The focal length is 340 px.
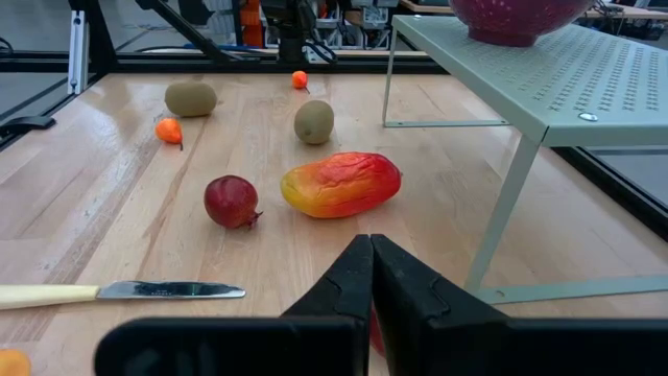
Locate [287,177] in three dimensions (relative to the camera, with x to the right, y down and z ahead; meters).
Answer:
(-0.048, -0.012, 0.334)

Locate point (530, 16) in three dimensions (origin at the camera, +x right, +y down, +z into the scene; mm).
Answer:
(159, -141, 271)

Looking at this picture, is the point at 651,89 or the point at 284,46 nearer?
the point at 651,89

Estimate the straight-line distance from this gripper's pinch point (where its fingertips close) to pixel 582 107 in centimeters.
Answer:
17.7

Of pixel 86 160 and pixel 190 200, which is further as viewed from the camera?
pixel 86 160

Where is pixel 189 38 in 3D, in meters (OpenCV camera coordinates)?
(-0.283, -0.290, 0.643)

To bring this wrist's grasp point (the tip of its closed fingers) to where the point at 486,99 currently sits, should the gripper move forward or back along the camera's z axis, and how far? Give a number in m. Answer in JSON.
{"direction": "forward", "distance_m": 0.119}

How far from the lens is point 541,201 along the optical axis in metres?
0.381

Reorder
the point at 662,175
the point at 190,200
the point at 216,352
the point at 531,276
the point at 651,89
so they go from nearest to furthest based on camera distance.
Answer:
the point at 216,352 → the point at 651,89 → the point at 531,276 → the point at 190,200 → the point at 662,175

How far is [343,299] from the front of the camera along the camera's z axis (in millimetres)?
63

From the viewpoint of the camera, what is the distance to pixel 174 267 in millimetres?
283

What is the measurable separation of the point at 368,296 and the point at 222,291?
0.230 meters

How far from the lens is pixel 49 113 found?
509 mm

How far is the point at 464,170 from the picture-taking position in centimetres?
42.6

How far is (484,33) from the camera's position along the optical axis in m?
0.306

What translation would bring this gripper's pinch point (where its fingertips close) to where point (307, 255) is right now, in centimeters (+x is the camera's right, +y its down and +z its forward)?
(-3.7, 4.1, 19.2)

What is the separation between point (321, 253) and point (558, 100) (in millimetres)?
213

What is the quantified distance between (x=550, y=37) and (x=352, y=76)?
40.1 centimetres

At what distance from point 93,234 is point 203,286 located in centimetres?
13.2

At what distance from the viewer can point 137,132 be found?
1.556ft

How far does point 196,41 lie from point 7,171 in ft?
1.278

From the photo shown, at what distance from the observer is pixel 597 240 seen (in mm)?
330

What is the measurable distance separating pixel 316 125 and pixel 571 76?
0.277 m

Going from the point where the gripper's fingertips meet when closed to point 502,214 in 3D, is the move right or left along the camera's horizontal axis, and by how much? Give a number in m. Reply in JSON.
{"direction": "right", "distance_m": 0.099}

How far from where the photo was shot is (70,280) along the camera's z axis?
0.267 metres

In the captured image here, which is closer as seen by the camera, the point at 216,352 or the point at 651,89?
the point at 216,352

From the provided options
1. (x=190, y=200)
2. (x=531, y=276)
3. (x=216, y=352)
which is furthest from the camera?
(x=190, y=200)
